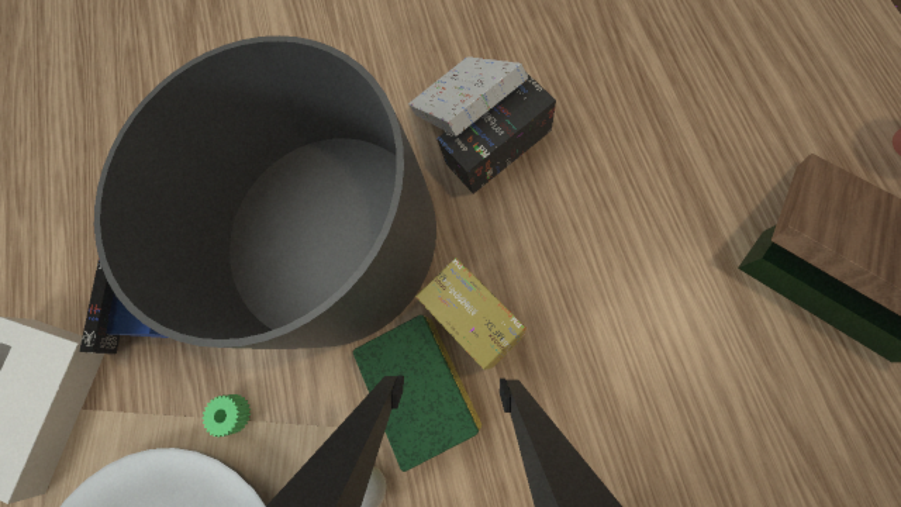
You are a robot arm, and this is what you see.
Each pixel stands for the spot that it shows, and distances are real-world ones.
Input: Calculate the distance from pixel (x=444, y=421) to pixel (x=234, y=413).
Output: 191 millimeters.
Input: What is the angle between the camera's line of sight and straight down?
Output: 16 degrees.
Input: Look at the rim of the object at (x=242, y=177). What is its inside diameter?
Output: 215 millimeters.
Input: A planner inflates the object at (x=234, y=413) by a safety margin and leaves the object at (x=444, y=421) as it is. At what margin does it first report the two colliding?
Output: 120 millimeters.
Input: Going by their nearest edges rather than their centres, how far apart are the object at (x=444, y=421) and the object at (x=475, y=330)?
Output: 10 millimeters.
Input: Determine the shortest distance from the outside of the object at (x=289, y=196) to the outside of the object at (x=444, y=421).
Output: 10 millimeters.
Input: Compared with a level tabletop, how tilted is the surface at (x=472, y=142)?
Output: 0 degrees.
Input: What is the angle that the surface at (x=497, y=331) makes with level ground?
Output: 0 degrees.
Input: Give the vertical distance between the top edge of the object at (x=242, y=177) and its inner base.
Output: 136 millimeters.
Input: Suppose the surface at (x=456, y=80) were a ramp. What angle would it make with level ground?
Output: 39 degrees.
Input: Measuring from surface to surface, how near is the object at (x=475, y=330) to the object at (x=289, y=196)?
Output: 23 millimeters.
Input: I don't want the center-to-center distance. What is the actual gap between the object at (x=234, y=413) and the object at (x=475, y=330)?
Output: 195 millimeters.
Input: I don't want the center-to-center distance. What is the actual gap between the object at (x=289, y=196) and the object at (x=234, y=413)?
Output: 59 millimeters.
